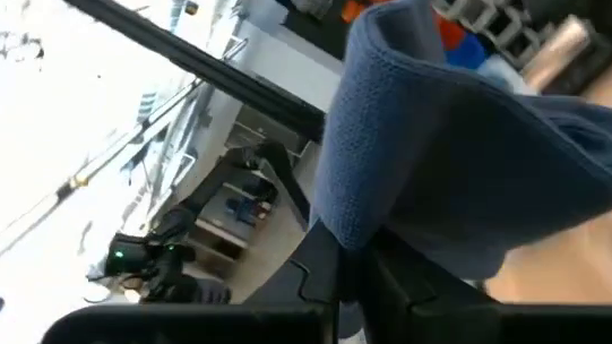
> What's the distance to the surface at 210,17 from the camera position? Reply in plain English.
4.625 meters or so.
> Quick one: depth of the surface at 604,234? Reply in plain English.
Somewhere near 0.397 meters.
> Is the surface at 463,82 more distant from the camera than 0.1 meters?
No.
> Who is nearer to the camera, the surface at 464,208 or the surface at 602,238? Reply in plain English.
That's the surface at 464,208.
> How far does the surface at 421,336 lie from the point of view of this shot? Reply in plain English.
It's about 0.052 meters away.
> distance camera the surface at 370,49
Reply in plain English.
Roughly 0.065 meters.
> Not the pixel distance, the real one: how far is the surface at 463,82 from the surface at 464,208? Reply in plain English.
The distance is about 0.040 meters.
